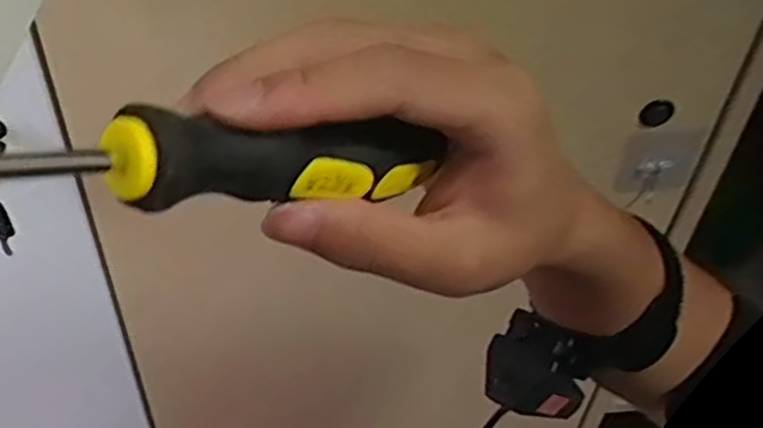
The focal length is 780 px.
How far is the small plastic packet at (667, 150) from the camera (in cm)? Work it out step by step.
Opposite edges: (614, 188), (703, 130)
True size ≈ 7.6 cm
Apparent size = √((703 - 614)² + (188 - 130)²) = 106 px
Depth = focal length · true size / apparent size = 780 · 7.6 / 106 = 55.9 cm
